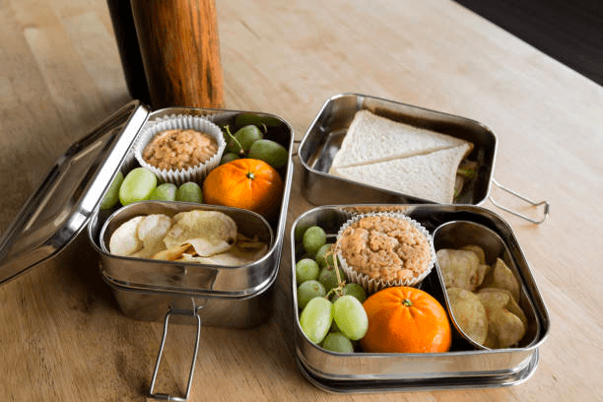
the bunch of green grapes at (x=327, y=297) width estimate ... 4 cm
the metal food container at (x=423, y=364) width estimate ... 12 cm
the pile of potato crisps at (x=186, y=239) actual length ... 10 cm
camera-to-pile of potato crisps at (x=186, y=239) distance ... 50 cm
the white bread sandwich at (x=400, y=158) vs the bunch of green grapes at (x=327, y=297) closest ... the bunch of green grapes
